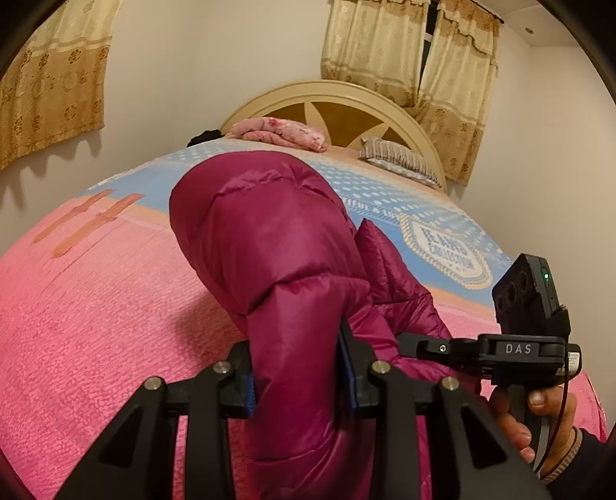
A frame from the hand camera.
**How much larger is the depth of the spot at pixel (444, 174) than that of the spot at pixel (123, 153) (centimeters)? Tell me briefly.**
Just about 45.2cm.

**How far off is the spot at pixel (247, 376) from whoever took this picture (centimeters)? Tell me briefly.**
Approximately 8.0cm.

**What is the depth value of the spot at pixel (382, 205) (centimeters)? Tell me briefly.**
Depth: 73.3cm.

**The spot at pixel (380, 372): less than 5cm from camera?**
no

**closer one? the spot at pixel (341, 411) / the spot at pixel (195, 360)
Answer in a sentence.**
The spot at pixel (341, 411) sits closer.

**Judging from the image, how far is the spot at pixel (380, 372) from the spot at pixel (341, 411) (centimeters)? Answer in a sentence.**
It comes to 3.5cm.

